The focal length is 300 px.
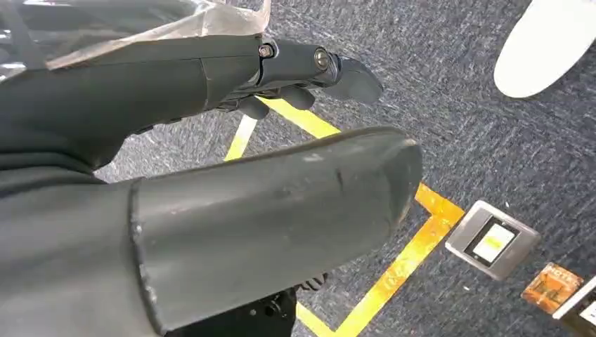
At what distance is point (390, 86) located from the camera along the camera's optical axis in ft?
1.866

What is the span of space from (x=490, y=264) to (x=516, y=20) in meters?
0.411

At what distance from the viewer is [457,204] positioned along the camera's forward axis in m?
0.546

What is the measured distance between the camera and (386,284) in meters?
0.633

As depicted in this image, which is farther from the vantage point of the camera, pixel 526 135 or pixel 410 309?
pixel 410 309

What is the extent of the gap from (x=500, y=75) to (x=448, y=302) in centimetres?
42.3

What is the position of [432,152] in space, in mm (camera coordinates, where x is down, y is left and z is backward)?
(-32, -237, -552)

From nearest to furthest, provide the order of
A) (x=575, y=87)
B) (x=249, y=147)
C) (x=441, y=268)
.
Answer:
(x=575, y=87) → (x=441, y=268) → (x=249, y=147)

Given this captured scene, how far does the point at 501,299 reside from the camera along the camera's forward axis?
536 mm

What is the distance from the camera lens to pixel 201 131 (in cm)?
82.7

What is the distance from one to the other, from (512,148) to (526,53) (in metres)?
0.148

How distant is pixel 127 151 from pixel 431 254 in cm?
94.9

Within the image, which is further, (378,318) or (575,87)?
(378,318)

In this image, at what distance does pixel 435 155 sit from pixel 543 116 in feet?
0.556

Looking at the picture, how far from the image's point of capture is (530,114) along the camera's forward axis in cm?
47.5

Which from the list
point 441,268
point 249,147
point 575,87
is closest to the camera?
point 575,87

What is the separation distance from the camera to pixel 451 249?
56.1 cm

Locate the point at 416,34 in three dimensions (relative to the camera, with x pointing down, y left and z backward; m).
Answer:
(-0.243, -0.201, -0.532)

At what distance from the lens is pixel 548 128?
468 mm

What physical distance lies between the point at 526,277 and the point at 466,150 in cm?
24.1

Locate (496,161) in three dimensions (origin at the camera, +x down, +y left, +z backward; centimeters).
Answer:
(-1.5, -32.8, -50.6)

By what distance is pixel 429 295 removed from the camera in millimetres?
596
